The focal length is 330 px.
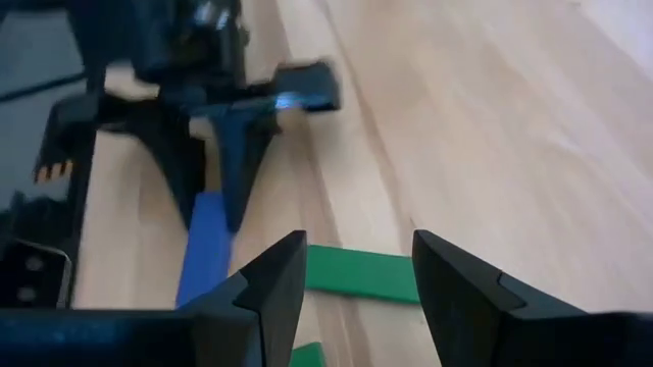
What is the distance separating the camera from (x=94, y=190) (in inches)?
10.16

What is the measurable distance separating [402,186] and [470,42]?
143 millimetres

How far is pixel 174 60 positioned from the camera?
0.168m

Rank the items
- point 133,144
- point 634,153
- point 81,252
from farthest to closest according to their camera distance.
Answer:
point 133,144
point 81,252
point 634,153

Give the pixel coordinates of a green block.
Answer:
(362, 275)

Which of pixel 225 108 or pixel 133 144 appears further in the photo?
pixel 133 144

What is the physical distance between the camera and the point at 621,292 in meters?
0.170

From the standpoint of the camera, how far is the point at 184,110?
0.215 meters

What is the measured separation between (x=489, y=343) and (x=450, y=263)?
0.019 metres

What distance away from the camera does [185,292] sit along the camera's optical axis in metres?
0.195

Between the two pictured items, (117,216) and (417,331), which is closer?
(417,331)

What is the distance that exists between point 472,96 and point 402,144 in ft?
0.215

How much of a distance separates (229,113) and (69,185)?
0.165 meters

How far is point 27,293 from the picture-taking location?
19.3 cm

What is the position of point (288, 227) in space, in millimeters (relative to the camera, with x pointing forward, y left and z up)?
(216, 26, -28)

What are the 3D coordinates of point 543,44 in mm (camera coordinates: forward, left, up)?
(253, -167, 109)

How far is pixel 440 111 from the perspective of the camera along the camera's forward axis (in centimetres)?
23.9

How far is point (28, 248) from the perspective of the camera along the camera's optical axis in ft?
0.659
